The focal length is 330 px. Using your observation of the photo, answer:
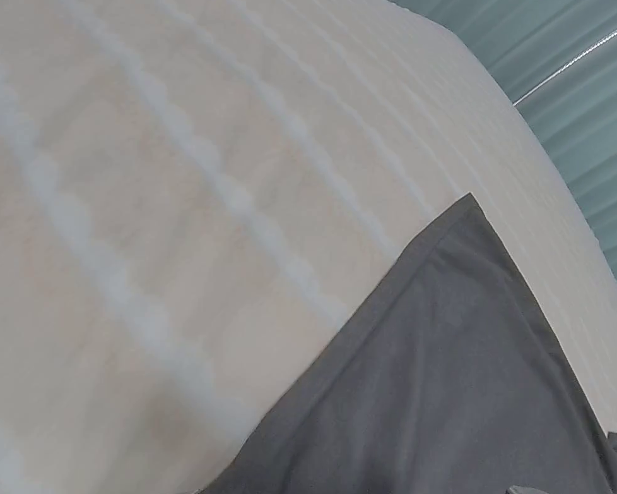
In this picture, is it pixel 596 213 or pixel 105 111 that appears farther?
pixel 596 213

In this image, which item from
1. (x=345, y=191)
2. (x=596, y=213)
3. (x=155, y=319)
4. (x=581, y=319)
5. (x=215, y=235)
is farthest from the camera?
(x=596, y=213)

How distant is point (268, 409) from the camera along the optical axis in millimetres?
128

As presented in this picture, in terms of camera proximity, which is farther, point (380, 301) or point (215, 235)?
point (380, 301)

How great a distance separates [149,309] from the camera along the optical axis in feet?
0.42

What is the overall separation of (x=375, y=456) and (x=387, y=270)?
11.6 centimetres

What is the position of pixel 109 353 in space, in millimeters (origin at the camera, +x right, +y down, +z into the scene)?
(-76, 36, 111)

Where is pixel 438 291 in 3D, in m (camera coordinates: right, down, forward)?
(0.091, 0.029, 0.219)

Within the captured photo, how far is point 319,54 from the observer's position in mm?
318

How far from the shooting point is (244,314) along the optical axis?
0.15 metres

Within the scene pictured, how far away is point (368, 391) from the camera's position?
0.484ft

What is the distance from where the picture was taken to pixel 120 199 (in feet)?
0.47

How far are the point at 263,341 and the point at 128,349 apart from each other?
57 millimetres

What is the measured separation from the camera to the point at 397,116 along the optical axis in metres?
0.34

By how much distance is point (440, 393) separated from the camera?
171mm

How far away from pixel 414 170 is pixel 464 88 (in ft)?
1.51

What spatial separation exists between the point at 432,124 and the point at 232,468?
0.40 meters

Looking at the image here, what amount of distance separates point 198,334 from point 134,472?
59 millimetres

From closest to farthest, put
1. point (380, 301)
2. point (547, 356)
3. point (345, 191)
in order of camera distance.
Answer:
point (380, 301), point (345, 191), point (547, 356)

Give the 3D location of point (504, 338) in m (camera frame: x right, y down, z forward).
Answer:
(0.166, 0.071, 0.238)

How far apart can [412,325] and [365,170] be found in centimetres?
12.5

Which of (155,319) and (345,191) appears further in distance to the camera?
(345,191)

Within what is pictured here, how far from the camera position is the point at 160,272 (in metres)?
0.14
